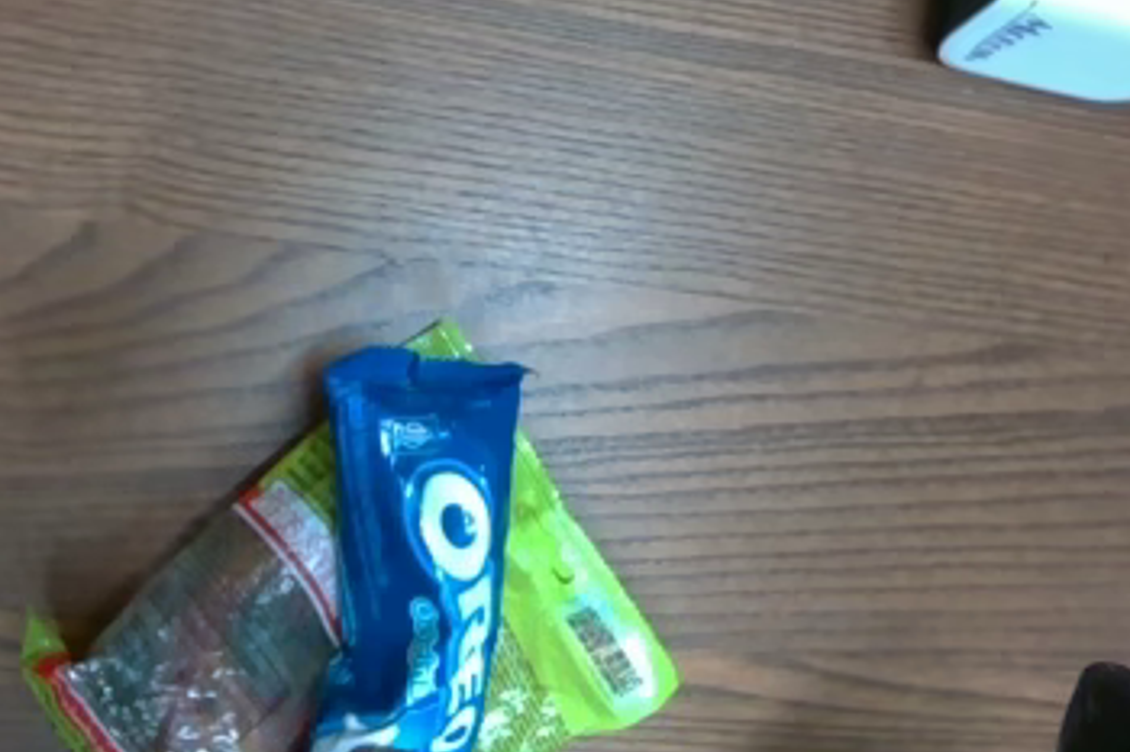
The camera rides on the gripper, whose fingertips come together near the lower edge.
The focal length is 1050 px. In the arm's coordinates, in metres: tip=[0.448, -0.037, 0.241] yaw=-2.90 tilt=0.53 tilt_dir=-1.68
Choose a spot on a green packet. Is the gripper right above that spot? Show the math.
Green packet: at (179, 708)
Where the gripper would land: (341, 497)
Error right in the picture ~ -0.043 m
Error up in the picture ~ -0.061 m
Picture right, in the arm's axes = (cos(yaw), sin(yaw)) = (cos(-2.90), sin(-2.90)) = (-0.971, -0.239)
Picture up, in the arm's axes = (-sin(yaw), cos(yaw)) = (0.239, -0.971)
Move = error right * picture right + error up * picture up = -0.043 * (-0.971, -0.239) + (-0.061) * (0.239, -0.971) = (0.027, 0.070) m
New position = tip + move = (0.448, -0.037) + (0.027, 0.070) = (0.475, 0.033) m
Distance to move = sqrt(0.027**2 + 0.070**2) = 0.075 m
Lined up (within 0.02 m)? 0.075 >= 0.02, so no
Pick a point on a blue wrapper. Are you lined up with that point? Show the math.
Blue wrapper: at (424, 411)
Where the gripper would land: (341, 497)
Error right in the picture ~ 0.022 m
Error up in the picture ~ 0.023 m
Picture right, in the arm's axes = (cos(yaw), sin(yaw)) = (cos(-2.90), sin(-2.90)) = (-0.971, -0.239)
Picture up, in the arm's axes = (-sin(yaw), cos(yaw)) = (0.239, -0.971)
Move = error right * picture right + error up * picture up = 0.022 * (-0.971, -0.239) + 0.023 * (0.239, -0.971) = (-0.016, -0.028) m
New position = tip + move = (0.448, -0.037) + (-0.016, -0.028) = (0.432, -0.065) m
Distance to move = sqrt((-0.016)**2 + (-0.028)**2) = 0.032 m
Lined up (within 0.02 m)? 0.032 >= 0.02, so no
